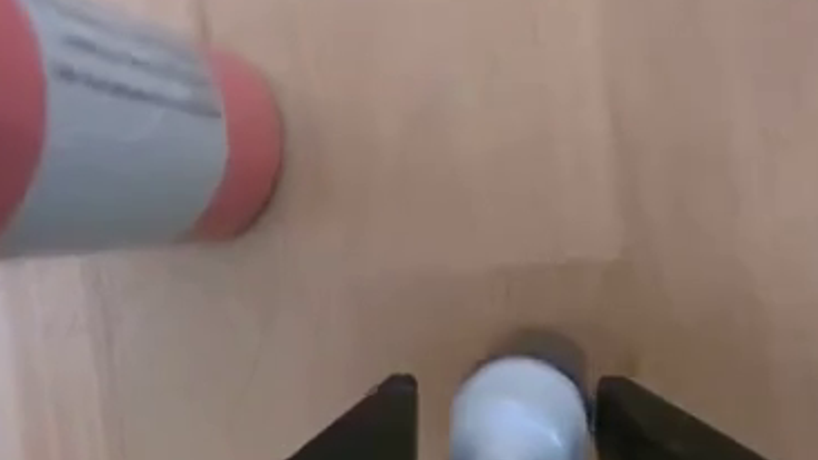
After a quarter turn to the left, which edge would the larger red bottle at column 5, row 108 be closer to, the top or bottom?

bottom

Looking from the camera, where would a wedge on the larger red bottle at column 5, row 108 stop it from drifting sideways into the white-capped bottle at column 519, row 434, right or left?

right

